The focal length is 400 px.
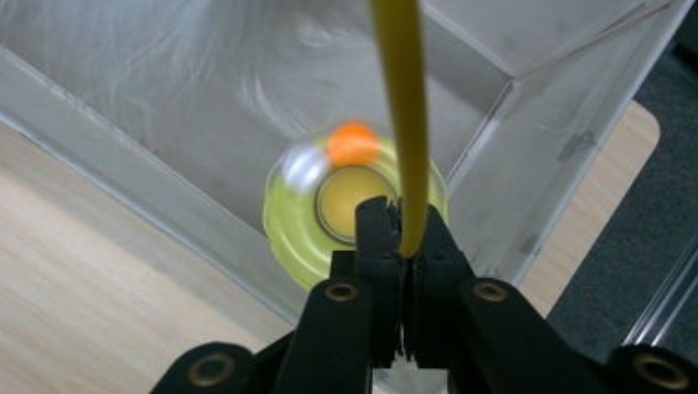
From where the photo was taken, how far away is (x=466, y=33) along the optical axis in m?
0.38

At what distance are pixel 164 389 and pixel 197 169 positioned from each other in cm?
33.8

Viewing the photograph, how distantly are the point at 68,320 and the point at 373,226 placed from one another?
384mm

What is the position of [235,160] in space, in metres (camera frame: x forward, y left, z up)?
(0.369, 0.105, 0.034)

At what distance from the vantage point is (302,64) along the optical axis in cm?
37.7

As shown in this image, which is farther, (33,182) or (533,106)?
(33,182)

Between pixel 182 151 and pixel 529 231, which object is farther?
pixel 182 151

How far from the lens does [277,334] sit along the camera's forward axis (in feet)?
1.21

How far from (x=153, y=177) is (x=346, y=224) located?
10.37 inches

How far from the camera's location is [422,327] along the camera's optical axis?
0.267 feet

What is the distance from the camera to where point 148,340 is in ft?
1.19

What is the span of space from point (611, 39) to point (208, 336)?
39.6 cm

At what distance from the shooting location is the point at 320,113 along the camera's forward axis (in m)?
0.38

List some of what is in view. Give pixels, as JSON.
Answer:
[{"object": "yellow wand", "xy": [397, 104]}]

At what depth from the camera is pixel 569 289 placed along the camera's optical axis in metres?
1.02

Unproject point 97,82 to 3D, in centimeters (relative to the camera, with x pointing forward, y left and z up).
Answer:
(36.7, 23.1, 10.5)

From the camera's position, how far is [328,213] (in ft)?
0.54

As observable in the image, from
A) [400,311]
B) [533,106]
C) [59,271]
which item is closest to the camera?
[400,311]
